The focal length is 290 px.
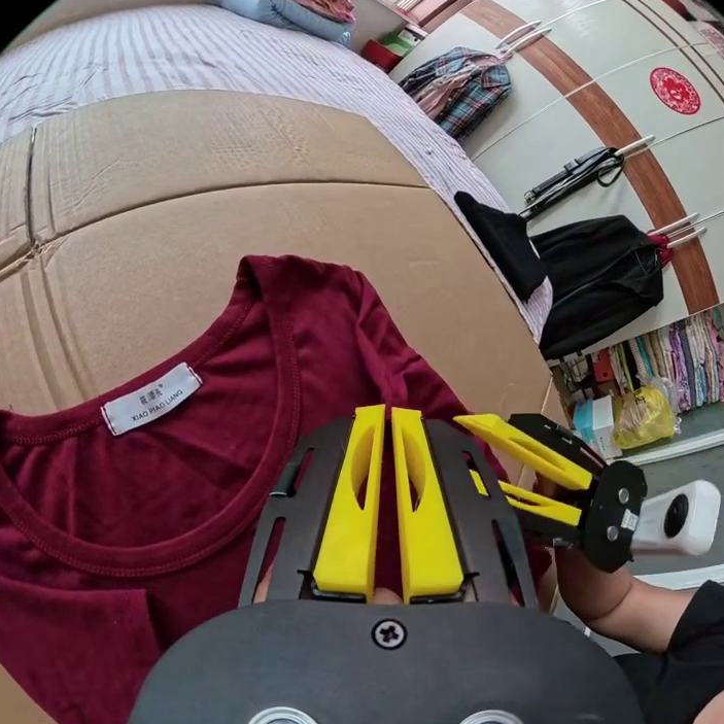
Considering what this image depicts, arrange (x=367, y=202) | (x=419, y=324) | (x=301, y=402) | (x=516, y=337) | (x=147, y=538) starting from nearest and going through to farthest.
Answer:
(x=147, y=538) < (x=301, y=402) < (x=419, y=324) < (x=367, y=202) < (x=516, y=337)

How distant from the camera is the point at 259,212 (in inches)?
13.74

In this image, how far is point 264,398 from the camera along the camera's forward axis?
10.03 inches

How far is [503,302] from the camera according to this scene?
693 mm

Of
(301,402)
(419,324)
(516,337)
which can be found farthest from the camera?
(516,337)

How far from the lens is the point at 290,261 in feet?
1.01

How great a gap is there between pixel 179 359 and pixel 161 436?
67 millimetres

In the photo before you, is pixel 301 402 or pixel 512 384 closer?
pixel 301 402

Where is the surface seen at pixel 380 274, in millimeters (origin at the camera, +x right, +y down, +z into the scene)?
(27, -134, 436)

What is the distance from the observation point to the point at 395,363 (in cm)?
34.8

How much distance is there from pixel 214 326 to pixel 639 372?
120.41 inches

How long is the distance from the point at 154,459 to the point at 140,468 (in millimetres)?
13

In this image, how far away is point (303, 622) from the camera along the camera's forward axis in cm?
4.3

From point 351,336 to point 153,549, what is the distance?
288mm

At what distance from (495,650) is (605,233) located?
2423 mm

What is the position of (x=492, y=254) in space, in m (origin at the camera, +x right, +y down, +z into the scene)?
(0.416, -0.361, 0.865)

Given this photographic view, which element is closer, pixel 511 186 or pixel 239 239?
pixel 239 239

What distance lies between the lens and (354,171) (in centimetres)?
53.5

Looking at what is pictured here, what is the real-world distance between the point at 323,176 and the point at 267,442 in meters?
0.46

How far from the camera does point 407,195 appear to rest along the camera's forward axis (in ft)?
2.05

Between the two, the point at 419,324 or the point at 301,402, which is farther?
the point at 419,324

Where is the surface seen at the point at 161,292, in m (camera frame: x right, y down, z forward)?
(-0.192, -0.072, 0.241)

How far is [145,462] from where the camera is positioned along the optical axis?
177 millimetres
